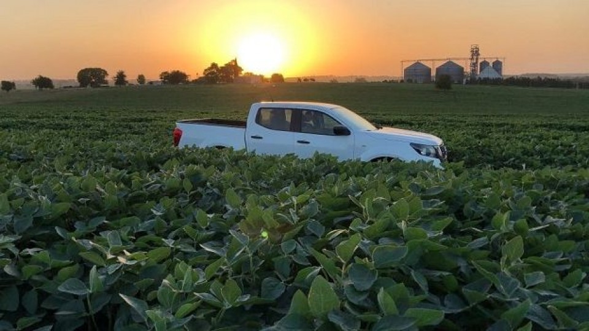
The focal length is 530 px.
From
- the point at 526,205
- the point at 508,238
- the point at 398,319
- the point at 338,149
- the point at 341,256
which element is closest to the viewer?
the point at 398,319

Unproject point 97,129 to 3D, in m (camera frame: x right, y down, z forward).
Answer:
(-9.24, -1.68, 25.00)

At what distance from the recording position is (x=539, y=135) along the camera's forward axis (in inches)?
570

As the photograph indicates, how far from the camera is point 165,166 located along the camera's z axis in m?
4.61

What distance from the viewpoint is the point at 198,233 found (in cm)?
242

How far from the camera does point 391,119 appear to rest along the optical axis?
3231 cm

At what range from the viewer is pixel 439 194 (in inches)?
122

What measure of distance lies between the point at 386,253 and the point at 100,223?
156cm

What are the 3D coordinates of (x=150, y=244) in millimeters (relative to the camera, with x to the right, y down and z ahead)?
(-660, 363, 2438)

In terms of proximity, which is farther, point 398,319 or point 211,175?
point 211,175

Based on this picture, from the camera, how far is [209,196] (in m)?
3.55

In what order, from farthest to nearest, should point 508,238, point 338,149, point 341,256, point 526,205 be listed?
point 338,149 → point 526,205 → point 508,238 → point 341,256

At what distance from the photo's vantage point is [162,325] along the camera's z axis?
145 centimetres

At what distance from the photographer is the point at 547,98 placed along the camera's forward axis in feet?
199

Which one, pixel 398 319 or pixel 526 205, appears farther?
pixel 526 205

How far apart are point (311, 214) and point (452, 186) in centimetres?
127

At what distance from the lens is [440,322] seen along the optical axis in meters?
1.60

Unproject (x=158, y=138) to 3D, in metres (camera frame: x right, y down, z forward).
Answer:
(-4.90, -0.98, 19.25)

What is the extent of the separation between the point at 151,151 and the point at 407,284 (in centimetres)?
498

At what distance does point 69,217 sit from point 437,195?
206 centimetres

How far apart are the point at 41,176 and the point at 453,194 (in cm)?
276

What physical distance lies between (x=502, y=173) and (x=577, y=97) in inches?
2533

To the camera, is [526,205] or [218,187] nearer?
[526,205]
